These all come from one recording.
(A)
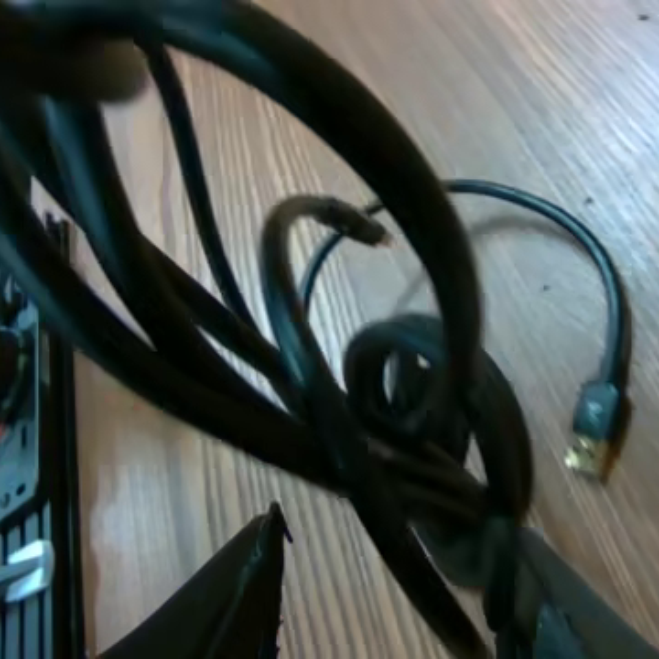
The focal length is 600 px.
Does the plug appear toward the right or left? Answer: Right
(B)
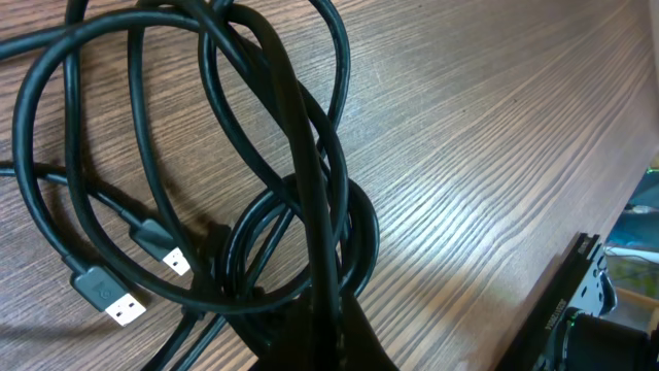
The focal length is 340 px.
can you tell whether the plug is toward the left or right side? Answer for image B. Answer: Left
